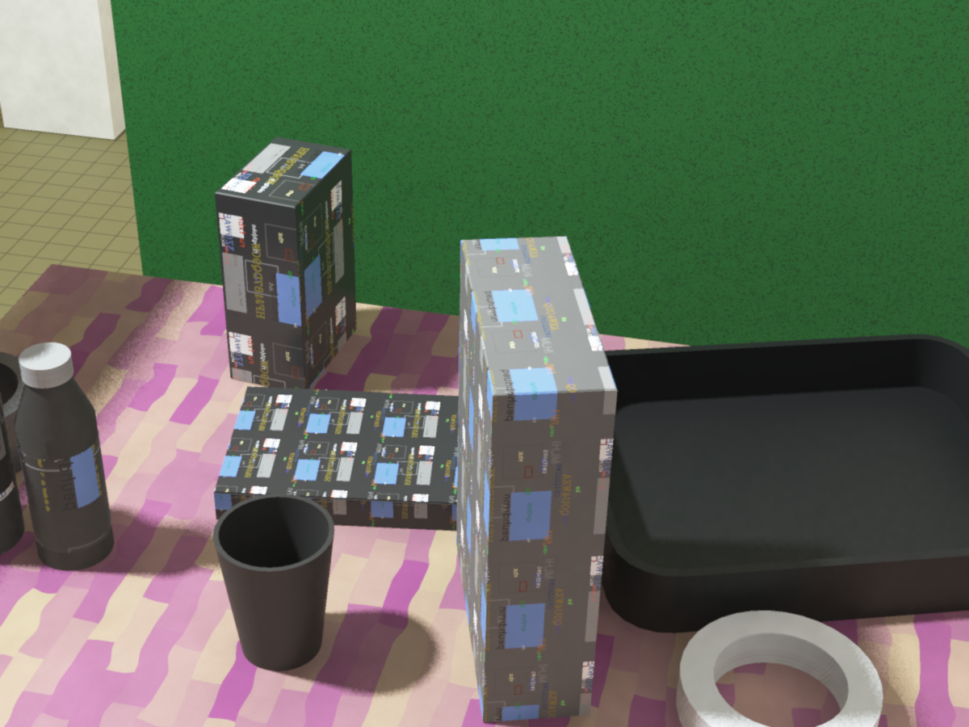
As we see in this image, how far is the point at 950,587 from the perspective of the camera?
93.4cm

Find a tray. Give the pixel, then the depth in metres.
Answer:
[789,481], 1.049 metres

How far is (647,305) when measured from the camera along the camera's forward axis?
1412 mm

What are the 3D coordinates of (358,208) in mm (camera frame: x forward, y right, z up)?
(1419, -118, 146)

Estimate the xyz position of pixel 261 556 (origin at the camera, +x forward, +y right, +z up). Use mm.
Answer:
(904, -133, -115)

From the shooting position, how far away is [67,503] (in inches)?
36.64

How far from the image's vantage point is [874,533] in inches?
39.50

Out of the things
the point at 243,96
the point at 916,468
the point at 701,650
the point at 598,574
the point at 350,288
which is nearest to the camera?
the point at 598,574

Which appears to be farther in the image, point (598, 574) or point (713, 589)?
point (713, 589)

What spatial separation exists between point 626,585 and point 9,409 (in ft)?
1.42

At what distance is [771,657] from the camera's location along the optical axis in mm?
903

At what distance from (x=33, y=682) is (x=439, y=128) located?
2.163 ft

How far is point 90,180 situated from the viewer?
299.6cm

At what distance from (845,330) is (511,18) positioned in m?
0.41

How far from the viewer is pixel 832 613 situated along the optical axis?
3.060ft

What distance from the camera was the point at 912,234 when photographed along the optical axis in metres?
1.32

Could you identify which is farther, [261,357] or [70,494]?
[261,357]

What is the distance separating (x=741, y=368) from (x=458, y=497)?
0.903ft
